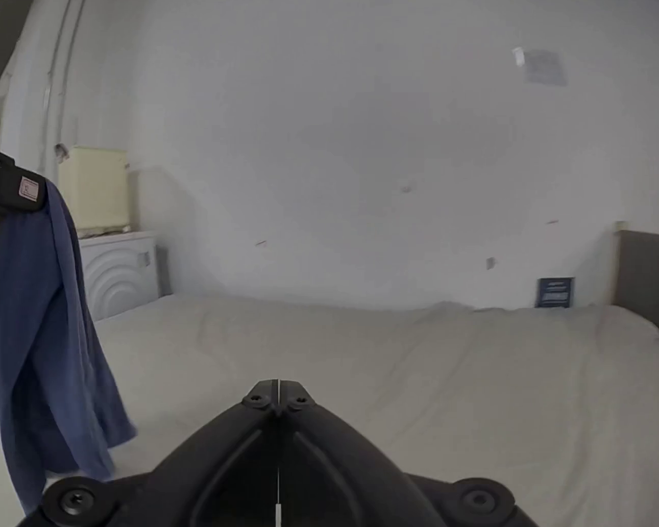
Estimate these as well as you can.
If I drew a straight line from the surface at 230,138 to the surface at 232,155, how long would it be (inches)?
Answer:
3.5 inches
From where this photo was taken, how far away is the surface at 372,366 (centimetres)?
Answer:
66.1 centimetres
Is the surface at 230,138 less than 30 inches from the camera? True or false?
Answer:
false
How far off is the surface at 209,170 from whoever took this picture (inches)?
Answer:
52.1 inches
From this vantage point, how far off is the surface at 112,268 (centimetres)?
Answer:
106.7 centimetres
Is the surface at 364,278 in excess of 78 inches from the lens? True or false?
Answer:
false
